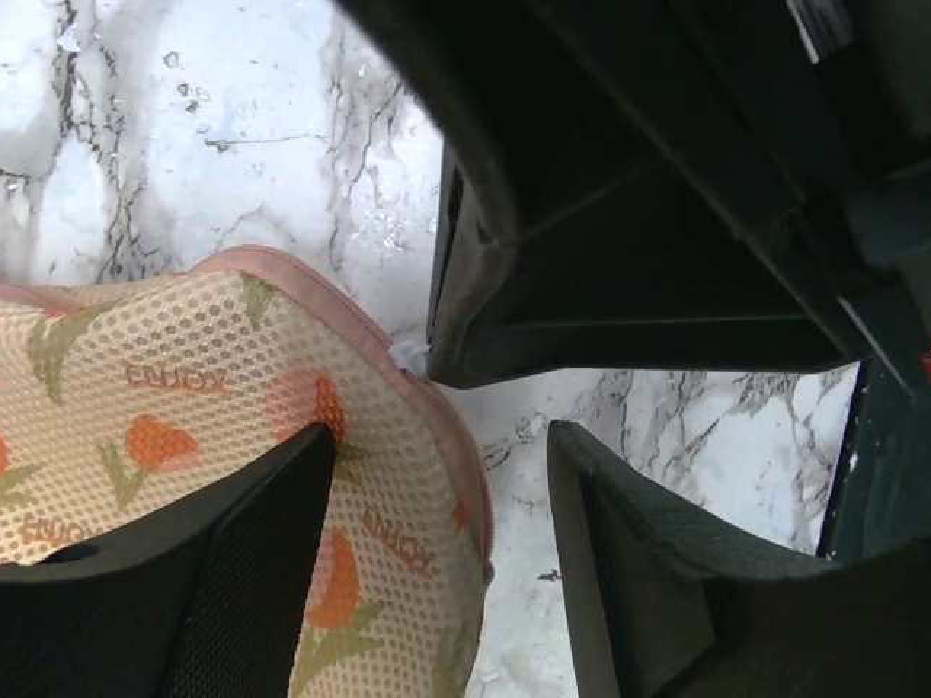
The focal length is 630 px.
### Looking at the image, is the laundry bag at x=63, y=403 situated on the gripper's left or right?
In this image, the laundry bag at x=63, y=403 sits on the gripper's left.

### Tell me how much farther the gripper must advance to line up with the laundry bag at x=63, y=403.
The remaining forward travel before the fingers are even with the laundry bag at x=63, y=403 is 0.6 cm.

